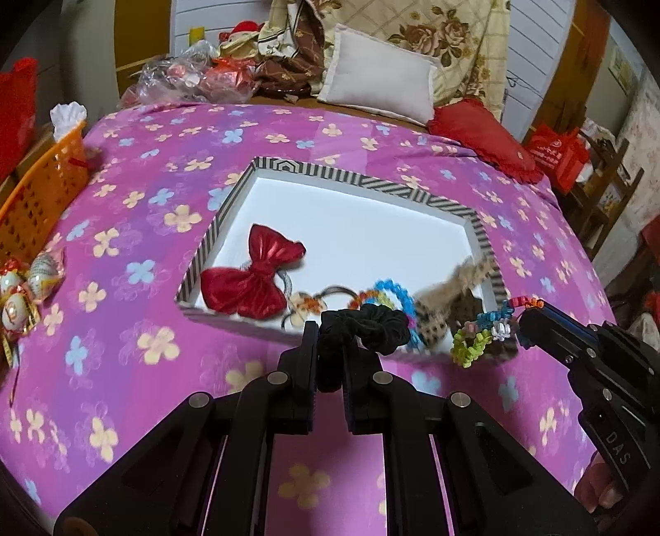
In this image, the depth of the spot at (138, 311) is roughly 0.200 metres.
The range offset of the spot at (471, 275) beyond the spot at (351, 469) is 0.094 metres.
From the viewpoint of this photo, the spot at (316, 183) is 0.333 metres away.
The spot at (368, 111) is more remote from the camera than the spot at (460, 151) by 0.177 metres.
The distance from the camera to the spot at (116, 186) comes out to 0.295 metres.
